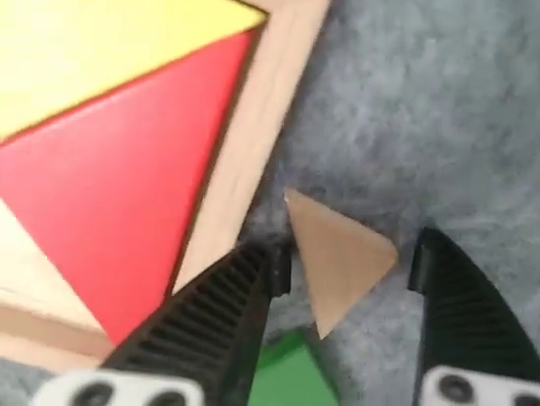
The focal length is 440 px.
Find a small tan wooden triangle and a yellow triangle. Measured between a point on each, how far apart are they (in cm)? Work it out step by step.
Small tan wooden triangle: pixel (348, 258), depth ≈ 11.5 cm
Yellow triangle: pixel (92, 17), depth ≈ 8.8 cm
Offset in the image plane ≈ 7.5 cm
Depth offset = 11.5 - 8.8 = 2.7 cm
Distance = √(offset in the image plane² + depth offset²) = √(7.5² + 2.7²) = 8.0 cm
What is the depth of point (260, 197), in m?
0.113
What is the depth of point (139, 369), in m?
0.080
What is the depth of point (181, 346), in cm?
8.6
